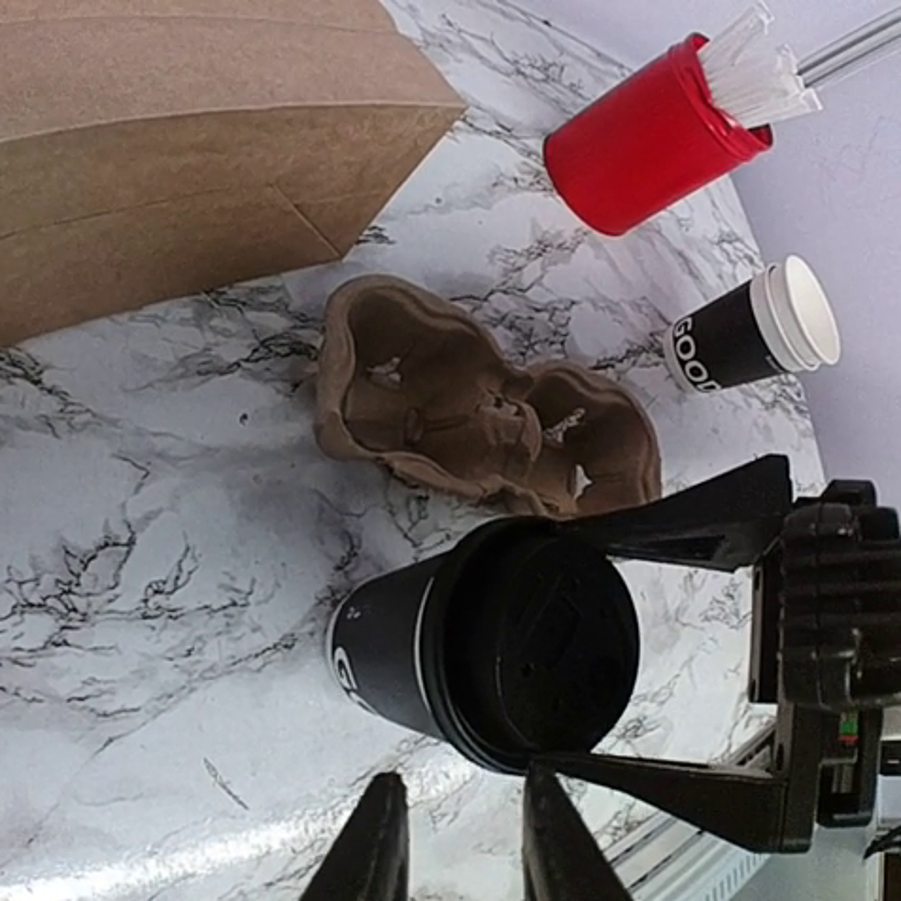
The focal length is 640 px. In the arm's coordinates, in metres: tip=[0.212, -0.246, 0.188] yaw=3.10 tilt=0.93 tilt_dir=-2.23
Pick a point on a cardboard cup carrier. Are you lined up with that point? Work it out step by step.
Cardboard cup carrier: at (486, 407)
Spot straight below the gripper: (194, 699)
Offset right in the image ≈ 0.125 m
Offset up in the image ≈ 0.139 m
Image right, in the arm's axes = (cos(yaw), sin(yaw)) = (cos(3.10), sin(3.10)) = (-0.999, 0.042)
Image up, in the arm's axes = (-sin(yaw), cos(yaw)) = (-0.042, -0.999)
Move = offset right × image right + offset up × image up = 0.125 × (-0.999, 0.042) + 0.139 × (-0.042, -0.999) = (-0.131, -0.134) m
Goal = tip + move = (0.212, -0.246) + (-0.131, -0.134) = (0.081, -0.380) m
Distance to move = √((-0.131)² + (-0.134)²) = 0.187 m
Lined up (within 0.02 m)? 0.187 ≥ 0.02, so no
